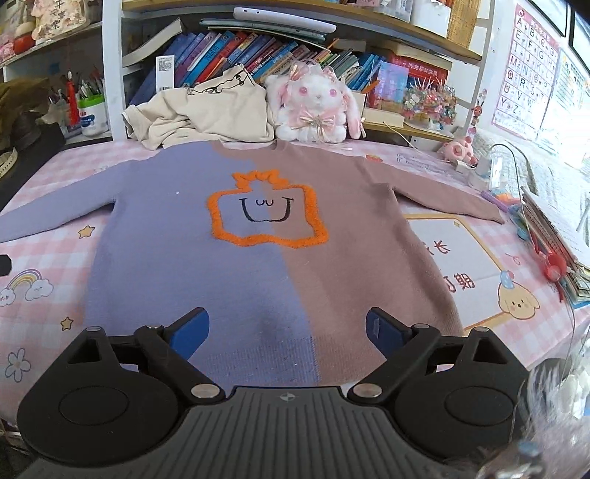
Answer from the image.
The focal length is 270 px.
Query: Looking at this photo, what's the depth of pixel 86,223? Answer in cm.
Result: Somewhere near 30.7 cm.
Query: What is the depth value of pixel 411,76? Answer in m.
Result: Roughly 0.592 m from the viewpoint.
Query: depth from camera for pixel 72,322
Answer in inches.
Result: 7.9 in, roughly.
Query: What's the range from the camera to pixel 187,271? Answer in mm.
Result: It's roughly 253 mm from the lens.
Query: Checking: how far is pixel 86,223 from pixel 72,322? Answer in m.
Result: roughly 0.164 m
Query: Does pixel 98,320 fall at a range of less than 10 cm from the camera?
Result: nope
